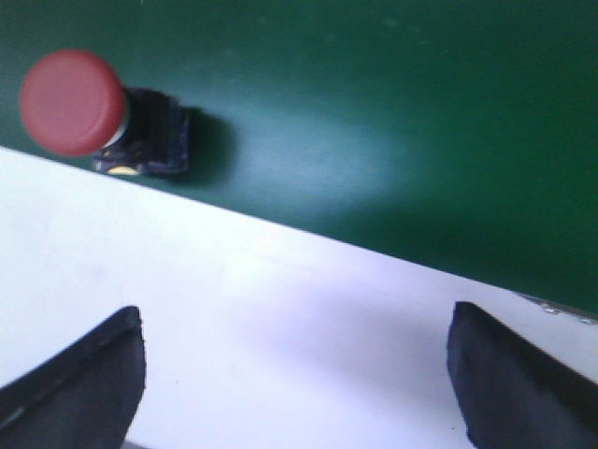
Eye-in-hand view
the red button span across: 4.1 cm.
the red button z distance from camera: 17.7 cm.
